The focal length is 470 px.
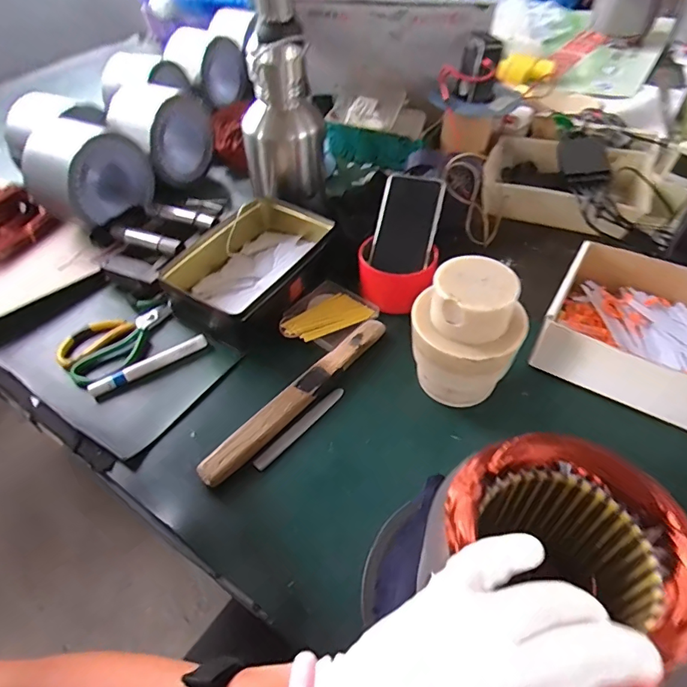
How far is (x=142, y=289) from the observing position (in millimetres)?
671

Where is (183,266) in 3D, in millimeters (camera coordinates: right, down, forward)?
(-214, -103, 623)

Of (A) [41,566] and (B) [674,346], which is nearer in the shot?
(B) [674,346]

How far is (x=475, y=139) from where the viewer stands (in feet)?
2.664

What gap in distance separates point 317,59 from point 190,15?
675 mm

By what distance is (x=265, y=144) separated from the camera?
28.15 inches

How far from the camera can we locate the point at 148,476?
473mm

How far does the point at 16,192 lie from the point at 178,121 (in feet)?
1.003

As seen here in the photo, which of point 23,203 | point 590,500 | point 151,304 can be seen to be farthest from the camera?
point 23,203

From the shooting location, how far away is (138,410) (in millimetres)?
547

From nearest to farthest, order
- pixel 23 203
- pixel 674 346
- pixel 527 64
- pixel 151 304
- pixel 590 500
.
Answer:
pixel 590 500
pixel 674 346
pixel 151 304
pixel 23 203
pixel 527 64

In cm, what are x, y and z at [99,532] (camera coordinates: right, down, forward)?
(-68.1, 52.6, 129.9)

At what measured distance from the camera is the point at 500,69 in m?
1.078

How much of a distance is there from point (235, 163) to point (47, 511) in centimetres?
107.9

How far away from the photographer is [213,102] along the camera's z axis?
102.4cm

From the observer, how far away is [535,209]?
2.373 feet

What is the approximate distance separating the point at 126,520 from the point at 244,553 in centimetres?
105.7

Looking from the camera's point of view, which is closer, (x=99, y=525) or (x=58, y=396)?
(x=58, y=396)

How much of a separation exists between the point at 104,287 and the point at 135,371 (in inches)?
7.80

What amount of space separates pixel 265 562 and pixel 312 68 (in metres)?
0.859

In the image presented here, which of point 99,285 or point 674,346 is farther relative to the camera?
point 99,285

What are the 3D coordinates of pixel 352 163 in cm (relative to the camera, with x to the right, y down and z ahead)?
(1.7, -36.1, 93.3)

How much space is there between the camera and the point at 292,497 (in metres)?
0.468
